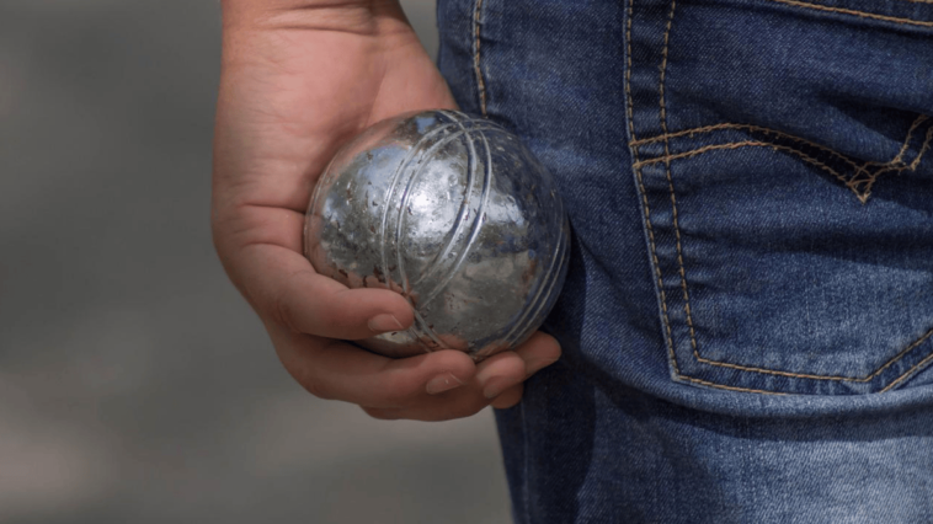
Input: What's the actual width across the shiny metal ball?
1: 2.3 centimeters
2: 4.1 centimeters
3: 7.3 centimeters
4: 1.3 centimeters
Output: 3
